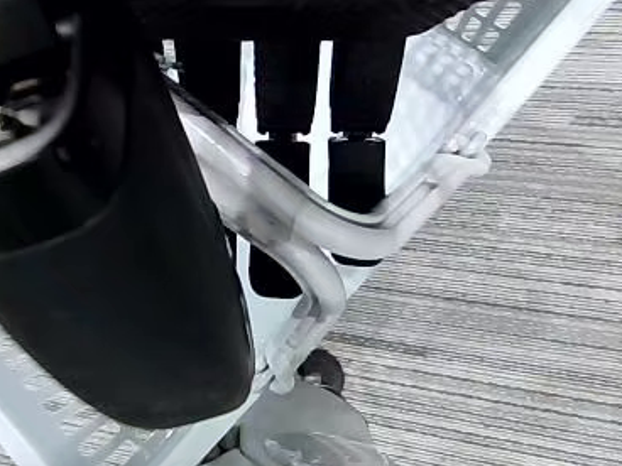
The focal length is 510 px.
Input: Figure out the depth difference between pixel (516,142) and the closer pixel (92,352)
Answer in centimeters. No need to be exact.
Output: Roughly 53 cm.
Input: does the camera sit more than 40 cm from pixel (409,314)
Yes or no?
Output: Yes
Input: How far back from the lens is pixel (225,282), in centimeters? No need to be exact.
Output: 7 cm.
